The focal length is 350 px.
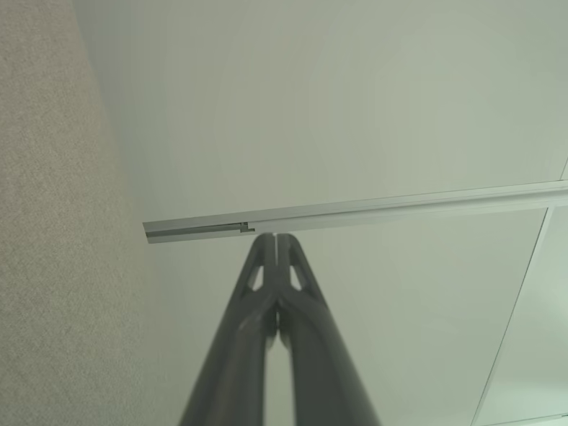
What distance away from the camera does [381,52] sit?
682 millimetres

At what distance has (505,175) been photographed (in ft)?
2.771

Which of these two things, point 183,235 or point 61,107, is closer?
point 61,107

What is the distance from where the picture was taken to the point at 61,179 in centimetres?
27.7

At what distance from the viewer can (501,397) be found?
130.9 centimetres

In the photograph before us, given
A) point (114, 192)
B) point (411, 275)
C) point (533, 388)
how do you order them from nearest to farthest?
point (114, 192), point (411, 275), point (533, 388)

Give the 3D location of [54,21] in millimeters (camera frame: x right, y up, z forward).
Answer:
(-203, 170, 307)

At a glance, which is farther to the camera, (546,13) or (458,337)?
(458,337)

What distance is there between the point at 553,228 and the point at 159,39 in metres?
1.045

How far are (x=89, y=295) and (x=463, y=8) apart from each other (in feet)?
2.522

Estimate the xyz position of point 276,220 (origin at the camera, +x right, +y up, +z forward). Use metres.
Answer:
(-0.014, -0.016, 0.847)

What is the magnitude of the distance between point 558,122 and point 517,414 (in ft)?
4.045

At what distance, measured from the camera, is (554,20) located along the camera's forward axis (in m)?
0.677

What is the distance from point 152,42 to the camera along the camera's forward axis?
2.080 ft

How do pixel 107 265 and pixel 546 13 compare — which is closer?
pixel 107 265

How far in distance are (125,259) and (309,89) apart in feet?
1.609

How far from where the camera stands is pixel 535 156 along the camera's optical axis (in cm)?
82.6

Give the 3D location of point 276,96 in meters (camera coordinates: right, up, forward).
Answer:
(-0.012, 0.234, 0.704)

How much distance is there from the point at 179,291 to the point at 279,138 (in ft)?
1.600

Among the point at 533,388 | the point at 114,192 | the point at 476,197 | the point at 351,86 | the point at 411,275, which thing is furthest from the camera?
the point at 533,388

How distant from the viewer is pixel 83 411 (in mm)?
262

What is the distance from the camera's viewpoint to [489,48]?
69.5 cm

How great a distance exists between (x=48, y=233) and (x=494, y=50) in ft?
2.685
